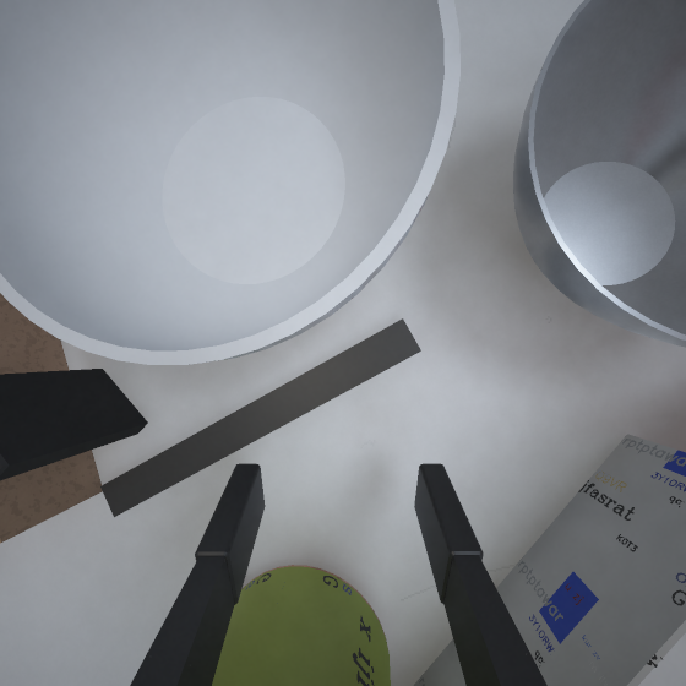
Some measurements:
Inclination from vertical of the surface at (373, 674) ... 0 deg
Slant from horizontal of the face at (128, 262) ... 47 deg
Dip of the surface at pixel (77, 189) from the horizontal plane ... 53 deg
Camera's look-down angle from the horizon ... 83 deg
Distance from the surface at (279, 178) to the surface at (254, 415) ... 11.1 cm
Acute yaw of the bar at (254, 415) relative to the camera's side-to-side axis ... 29 deg
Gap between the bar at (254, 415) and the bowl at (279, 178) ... 2.6 cm
